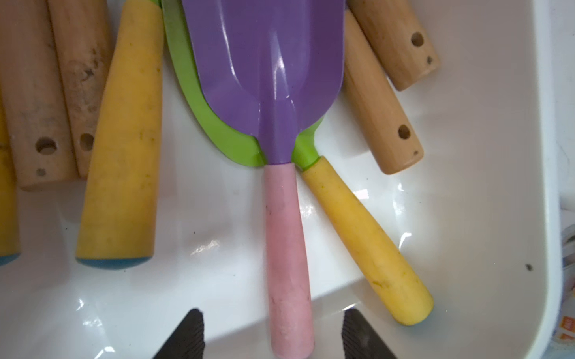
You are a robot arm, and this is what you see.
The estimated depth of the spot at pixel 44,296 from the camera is 13 centimetres.
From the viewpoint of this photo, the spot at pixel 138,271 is 14 centimetres away.
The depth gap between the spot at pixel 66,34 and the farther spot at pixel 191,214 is 4 centimetres.
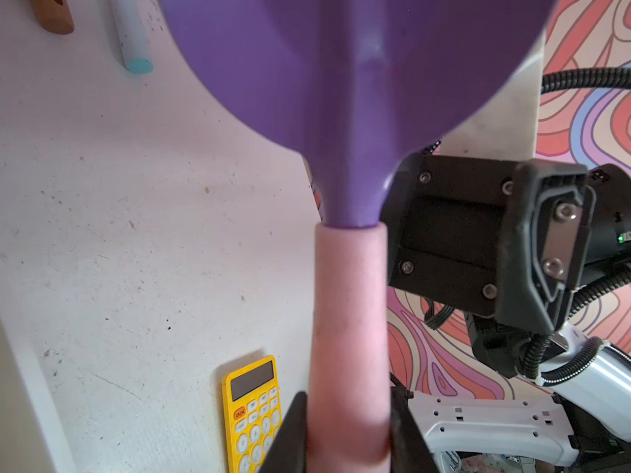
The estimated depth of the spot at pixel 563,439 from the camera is 32 centimetres.
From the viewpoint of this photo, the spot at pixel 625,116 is 47 centimetres away.
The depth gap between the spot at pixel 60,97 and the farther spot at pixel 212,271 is 9 centimetres.
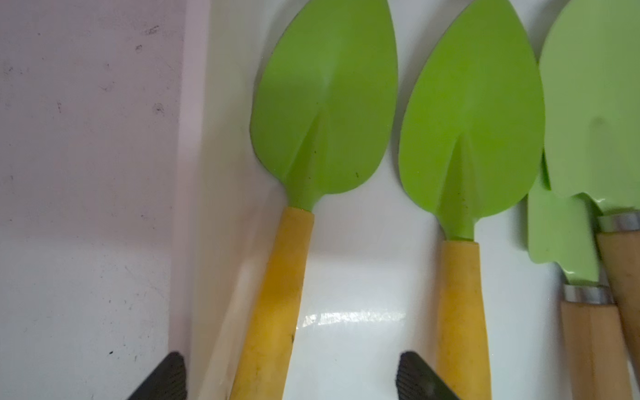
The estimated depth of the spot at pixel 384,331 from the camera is 17 centimetres.
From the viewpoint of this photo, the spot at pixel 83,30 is 15 centimetres away.
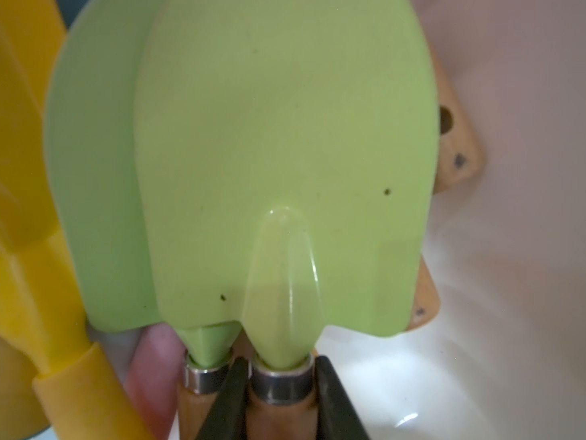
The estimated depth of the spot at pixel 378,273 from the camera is 7 centimetres.
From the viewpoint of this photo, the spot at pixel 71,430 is 7 centimetres away.
